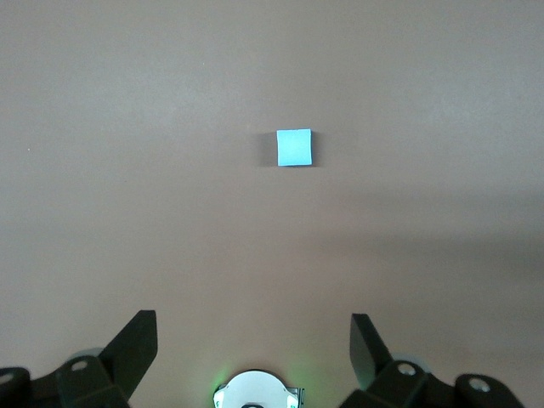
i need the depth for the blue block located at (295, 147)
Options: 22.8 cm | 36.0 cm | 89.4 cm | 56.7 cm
56.7 cm
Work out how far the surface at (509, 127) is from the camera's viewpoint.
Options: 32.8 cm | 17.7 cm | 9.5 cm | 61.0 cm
61.0 cm
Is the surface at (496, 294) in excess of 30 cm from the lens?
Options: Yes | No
Yes
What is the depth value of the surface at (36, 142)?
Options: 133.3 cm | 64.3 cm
64.3 cm
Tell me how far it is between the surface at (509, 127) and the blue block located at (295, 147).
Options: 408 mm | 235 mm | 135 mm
408 mm
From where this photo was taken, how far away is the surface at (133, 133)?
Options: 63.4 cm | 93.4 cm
63.4 cm
